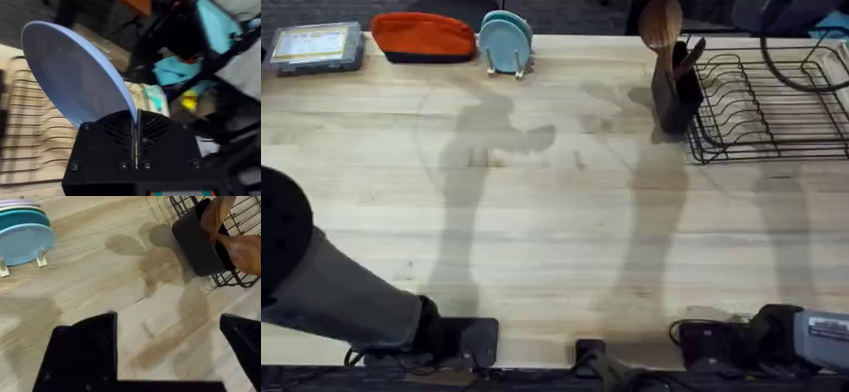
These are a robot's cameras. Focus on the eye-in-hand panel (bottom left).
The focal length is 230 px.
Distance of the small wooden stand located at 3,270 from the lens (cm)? Approximately 39.0 centimetres.
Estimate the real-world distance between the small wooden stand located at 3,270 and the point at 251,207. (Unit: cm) Around 72.5 centimetres, point to point.
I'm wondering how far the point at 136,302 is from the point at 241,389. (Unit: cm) I get 37.0 centimetres.
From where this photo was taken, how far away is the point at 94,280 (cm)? That's 48.0 centimetres.
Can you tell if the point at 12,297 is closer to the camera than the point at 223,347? Yes.
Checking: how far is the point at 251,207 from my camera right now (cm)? Somewhere near 74.5 centimetres.
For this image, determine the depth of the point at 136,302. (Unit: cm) About 51.6 centimetres.
